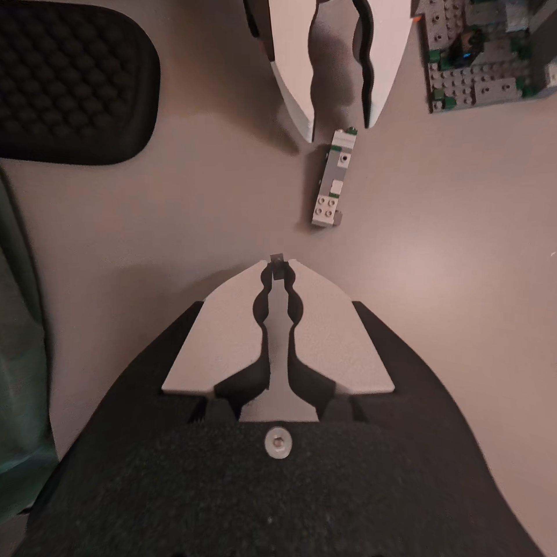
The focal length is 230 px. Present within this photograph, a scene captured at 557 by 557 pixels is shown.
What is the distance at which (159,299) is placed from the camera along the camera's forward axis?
0.21 metres

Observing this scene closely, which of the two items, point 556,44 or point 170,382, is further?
point 556,44

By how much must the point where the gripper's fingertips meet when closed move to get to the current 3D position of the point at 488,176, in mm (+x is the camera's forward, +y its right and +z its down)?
(53, 177, -77)

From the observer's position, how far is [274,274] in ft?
0.47

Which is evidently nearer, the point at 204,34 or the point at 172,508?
the point at 172,508

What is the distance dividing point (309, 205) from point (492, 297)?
172 mm

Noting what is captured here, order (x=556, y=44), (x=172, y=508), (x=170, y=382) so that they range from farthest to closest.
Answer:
(x=556, y=44) > (x=170, y=382) > (x=172, y=508)

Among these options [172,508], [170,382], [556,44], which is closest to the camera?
[172,508]

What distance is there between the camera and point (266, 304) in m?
0.10

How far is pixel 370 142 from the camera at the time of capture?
20.1 cm

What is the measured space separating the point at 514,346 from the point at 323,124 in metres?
0.25

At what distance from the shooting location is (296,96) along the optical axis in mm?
156

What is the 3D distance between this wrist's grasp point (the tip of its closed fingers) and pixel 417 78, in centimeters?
20.8

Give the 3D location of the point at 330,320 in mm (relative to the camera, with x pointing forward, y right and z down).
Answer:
(86, 19, 15)

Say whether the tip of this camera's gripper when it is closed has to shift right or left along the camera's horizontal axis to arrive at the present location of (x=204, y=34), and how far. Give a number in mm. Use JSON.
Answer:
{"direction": "left", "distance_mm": 66}

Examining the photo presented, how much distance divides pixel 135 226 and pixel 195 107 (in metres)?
0.12

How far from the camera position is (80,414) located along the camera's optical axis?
0.681ft

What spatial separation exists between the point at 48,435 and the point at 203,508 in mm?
272

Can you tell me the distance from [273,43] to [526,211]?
233 millimetres

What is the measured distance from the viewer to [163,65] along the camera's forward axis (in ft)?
0.68

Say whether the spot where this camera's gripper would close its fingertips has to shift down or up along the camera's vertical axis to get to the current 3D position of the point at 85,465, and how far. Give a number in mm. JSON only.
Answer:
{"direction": "down", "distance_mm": 48}

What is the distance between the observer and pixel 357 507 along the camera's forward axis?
0.04 metres

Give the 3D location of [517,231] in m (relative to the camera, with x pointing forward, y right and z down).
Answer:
(0.196, 0.200, -0.040)

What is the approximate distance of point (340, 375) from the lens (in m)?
0.07

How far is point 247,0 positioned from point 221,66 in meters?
0.09

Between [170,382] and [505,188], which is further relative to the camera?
[505,188]

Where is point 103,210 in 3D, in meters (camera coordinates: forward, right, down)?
(0.209, -0.157, -0.061)
